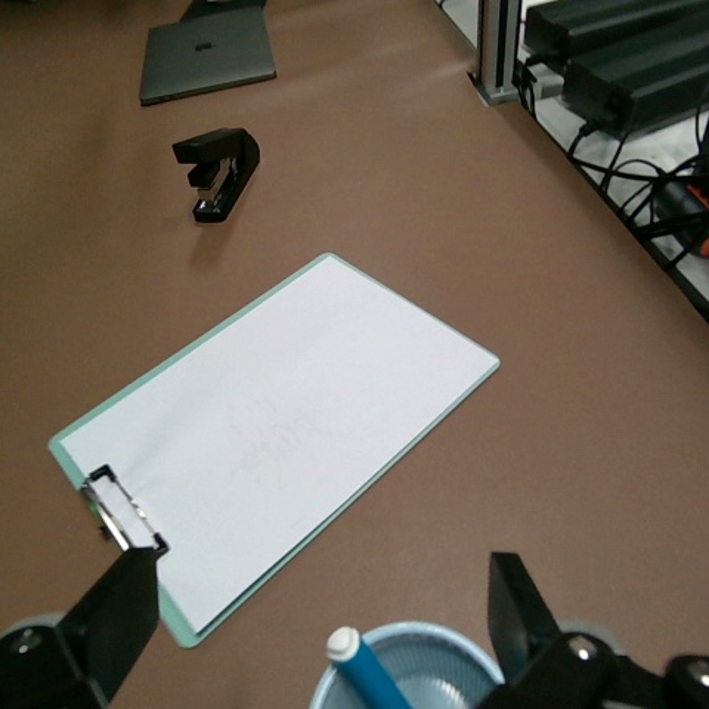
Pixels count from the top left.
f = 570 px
Slicing the image top to bottom at a point between the blue marker at pixel (353, 658) and the black stapler at pixel (225, 154), would the blue marker at pixel (353, 658) be in the right or left half?
Answer: right
A curtain drawn sideways across the camera's view hides the black stapler at pixel (225, 154) sooner than the blue marker at pixel (353, 658). Was it drawn from the left or right?
Answer: left
To get the black stapler at pixel (225, 154) sharp after focusing on the blue marker at pixel (353, 658), would the focus have to move farther out?
Answer: yes
